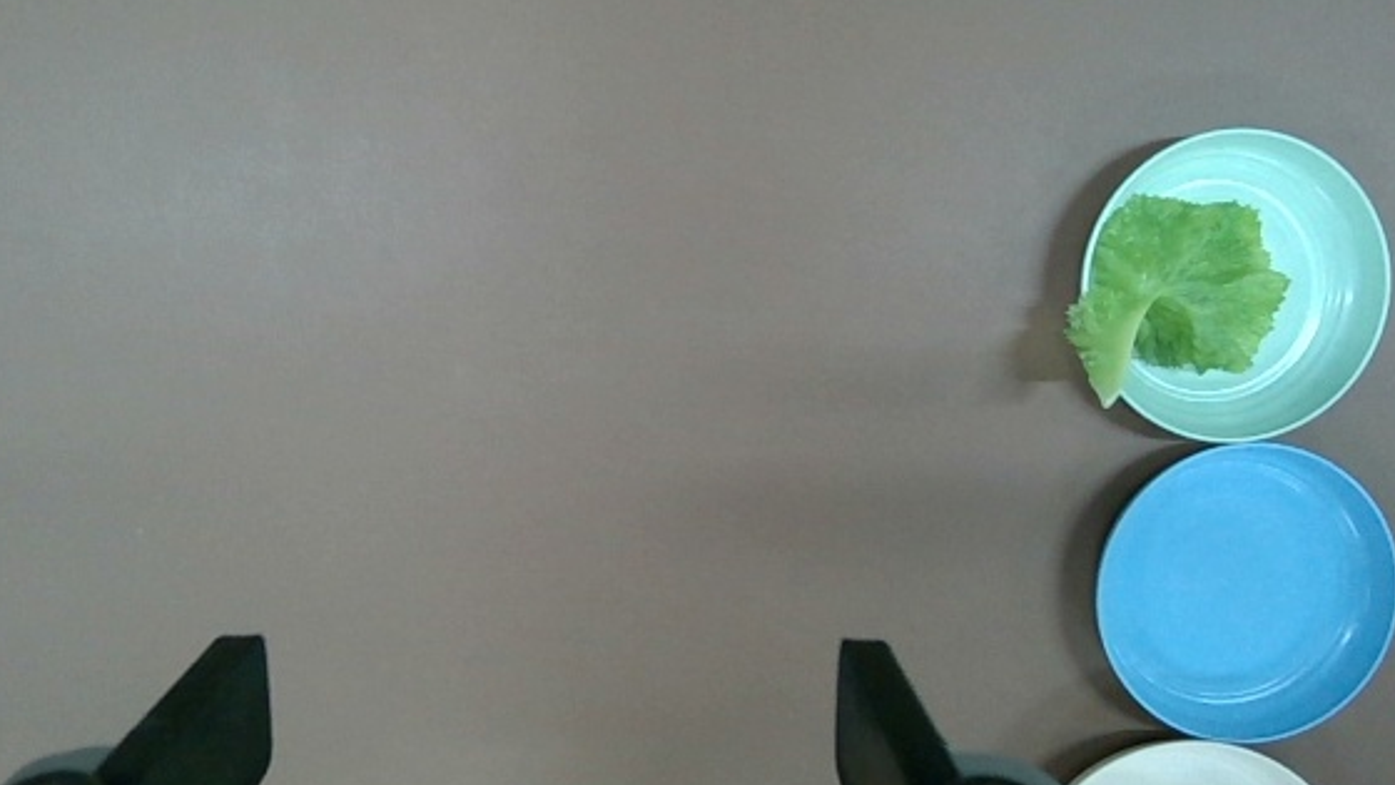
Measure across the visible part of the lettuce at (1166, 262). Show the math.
Actual span: about 11.3 cm
Edges: (1149, 195), (1192, 366)
Span in the image = sqrt((1192 - 1149)^2 + (366 - 195)^2) = 176 px
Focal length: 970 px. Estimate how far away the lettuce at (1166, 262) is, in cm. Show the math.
Distance from the camera = focal length * actual span / span in the image = 970 * 11.3 / 176 = 62.3 cm
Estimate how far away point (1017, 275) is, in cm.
62.9
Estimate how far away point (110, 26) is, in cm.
60.5
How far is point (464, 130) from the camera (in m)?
0.614
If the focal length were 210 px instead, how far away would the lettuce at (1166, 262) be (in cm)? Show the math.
Distance from the camera = focal length * actual span / span in the image = 210 * 11.3 / 176 = 13.5 cm
